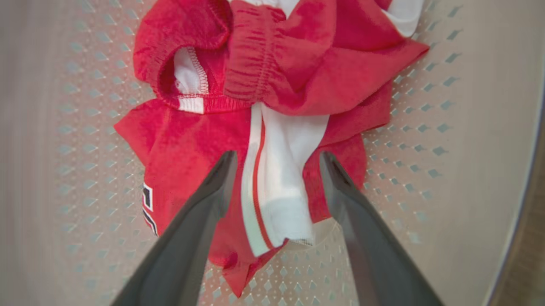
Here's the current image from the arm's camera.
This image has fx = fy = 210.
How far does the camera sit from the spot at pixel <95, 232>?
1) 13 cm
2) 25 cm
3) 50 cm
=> 1
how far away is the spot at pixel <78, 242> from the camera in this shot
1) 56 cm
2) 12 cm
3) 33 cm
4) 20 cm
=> 2
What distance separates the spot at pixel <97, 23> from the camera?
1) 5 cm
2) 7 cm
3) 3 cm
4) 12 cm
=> 4
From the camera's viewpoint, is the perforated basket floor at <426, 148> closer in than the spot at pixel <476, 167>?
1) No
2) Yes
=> 1
